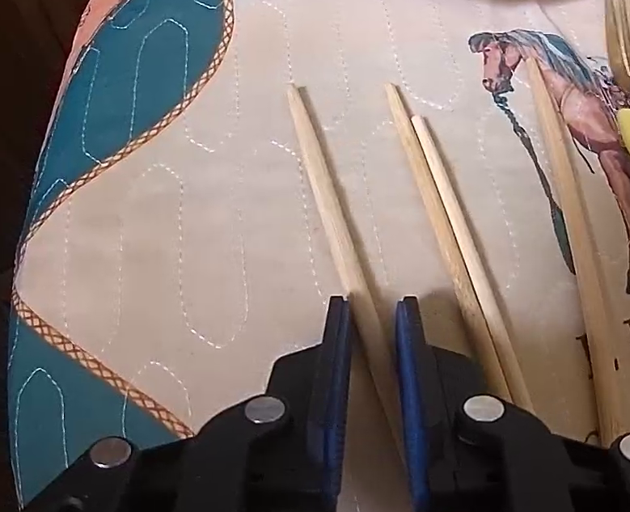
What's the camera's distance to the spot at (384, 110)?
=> Looks like 15.2 cm.
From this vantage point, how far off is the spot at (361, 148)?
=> Approximately 14.8 cm.
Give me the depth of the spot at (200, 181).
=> It's about 14.9 cm away.
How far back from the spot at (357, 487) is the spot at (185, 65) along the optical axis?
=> Looks like 5.6 cm.
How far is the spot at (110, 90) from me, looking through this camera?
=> The spot at (110, 90) sits about 16.6 cm away.
